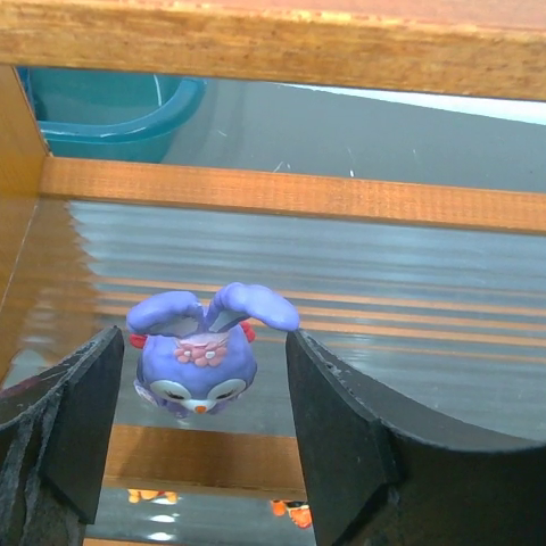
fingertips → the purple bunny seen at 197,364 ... 1.1 in
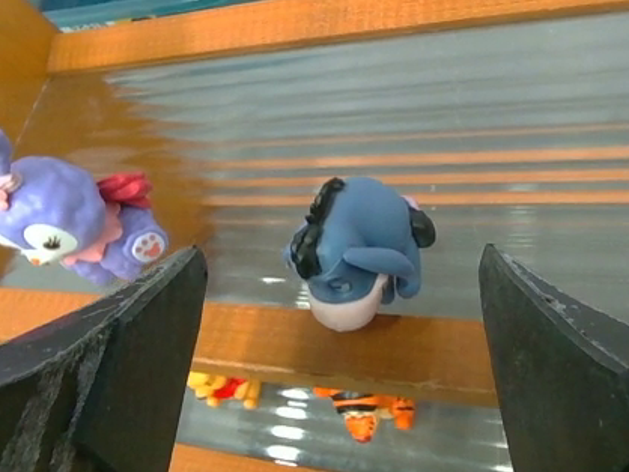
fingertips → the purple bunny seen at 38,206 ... 3.4 in
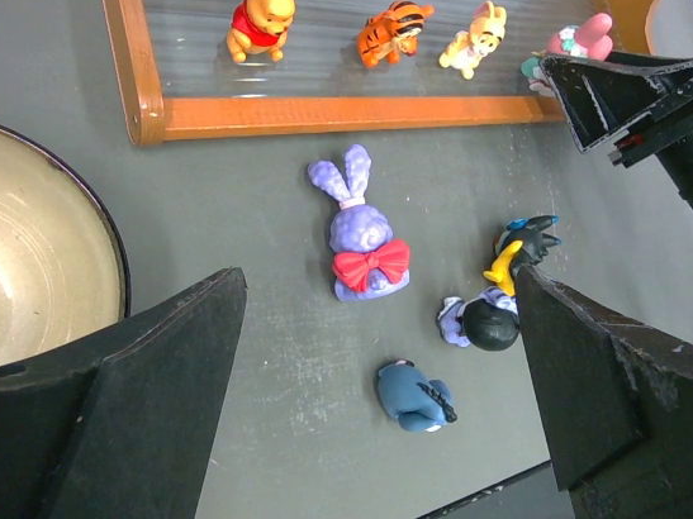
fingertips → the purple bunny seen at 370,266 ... 4.9 in
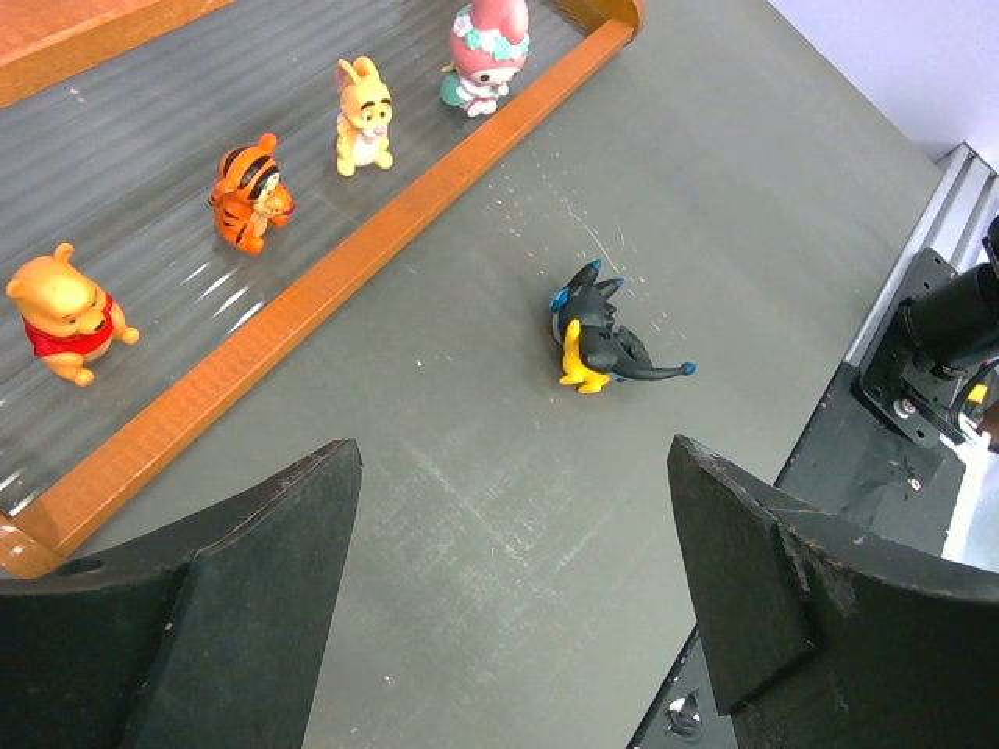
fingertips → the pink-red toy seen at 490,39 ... 10.0 in
